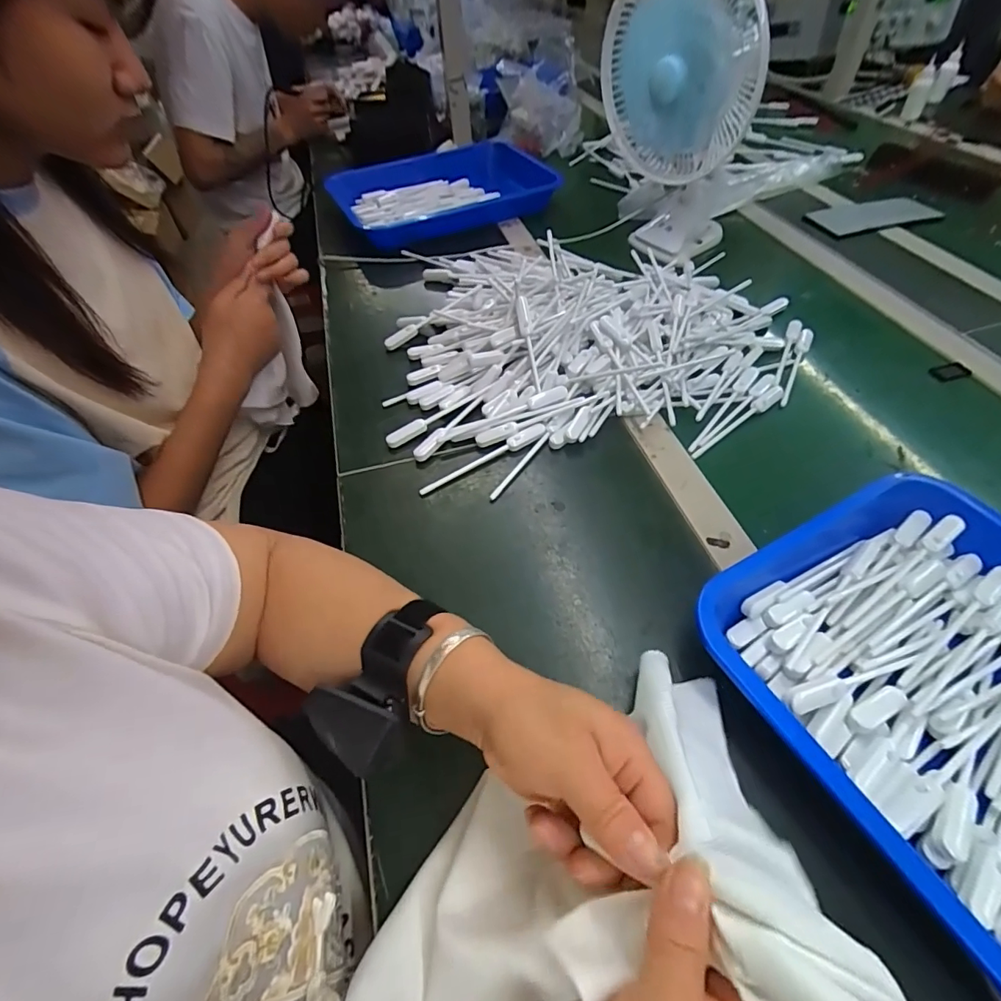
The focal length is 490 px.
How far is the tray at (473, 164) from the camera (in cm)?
86.0
